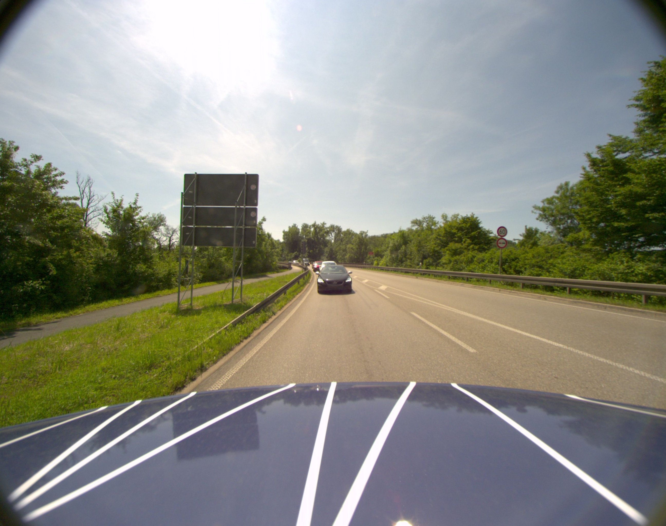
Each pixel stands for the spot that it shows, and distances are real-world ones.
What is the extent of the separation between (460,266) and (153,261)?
21.5 meters

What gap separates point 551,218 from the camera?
32.6 m

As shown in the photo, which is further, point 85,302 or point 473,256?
point 473,256

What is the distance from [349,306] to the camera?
8.89m

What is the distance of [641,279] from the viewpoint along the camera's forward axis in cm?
812

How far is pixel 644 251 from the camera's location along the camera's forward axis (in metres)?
9.24

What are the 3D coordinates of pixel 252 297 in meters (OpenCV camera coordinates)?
(-3.52, 1.37, 10.07)

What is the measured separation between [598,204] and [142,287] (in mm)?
22682

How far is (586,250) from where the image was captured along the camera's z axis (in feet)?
34.2

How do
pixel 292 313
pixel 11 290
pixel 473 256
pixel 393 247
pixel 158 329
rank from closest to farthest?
pixel 158 329
pixel 292 313
pixel 11 290
pixel 473 256
pixel 393 247

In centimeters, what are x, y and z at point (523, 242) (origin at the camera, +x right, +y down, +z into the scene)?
(3033, -369, 3758)

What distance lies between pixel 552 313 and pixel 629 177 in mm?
6178

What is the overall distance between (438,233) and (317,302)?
2048cm

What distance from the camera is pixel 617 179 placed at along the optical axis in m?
9.62

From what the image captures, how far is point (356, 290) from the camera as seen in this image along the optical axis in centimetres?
1380

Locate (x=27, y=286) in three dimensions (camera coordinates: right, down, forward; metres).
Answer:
(-11.32, 0.76, 8.63)

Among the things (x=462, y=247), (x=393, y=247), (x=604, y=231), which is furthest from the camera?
(x=393, y=247)

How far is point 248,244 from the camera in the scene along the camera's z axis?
8.99 metres

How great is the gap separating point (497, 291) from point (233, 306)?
1167 cm

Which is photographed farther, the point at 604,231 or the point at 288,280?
the point at 288,280

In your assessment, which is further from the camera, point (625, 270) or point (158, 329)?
point (625, 270)

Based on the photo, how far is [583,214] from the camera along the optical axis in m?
10.6

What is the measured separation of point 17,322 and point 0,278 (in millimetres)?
1637
